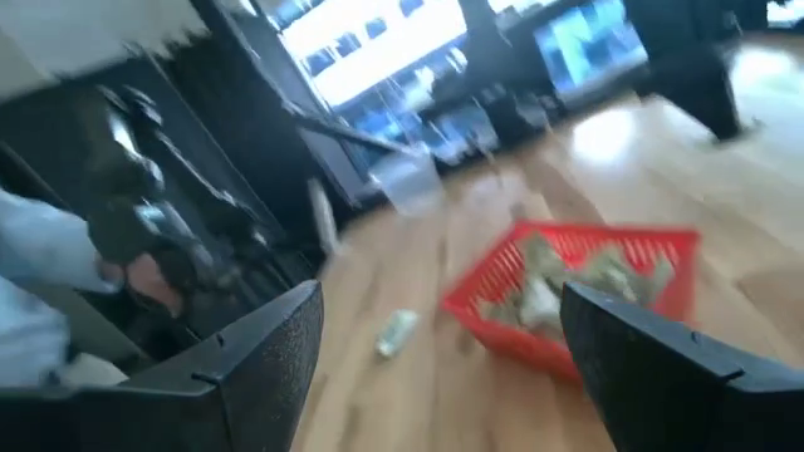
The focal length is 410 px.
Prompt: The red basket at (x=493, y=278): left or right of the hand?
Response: right

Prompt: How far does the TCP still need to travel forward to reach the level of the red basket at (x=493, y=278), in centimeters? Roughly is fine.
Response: 22 centimeters

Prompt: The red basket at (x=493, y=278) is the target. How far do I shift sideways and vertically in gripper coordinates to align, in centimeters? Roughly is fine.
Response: 6 centimeters right, 11 centimeters down

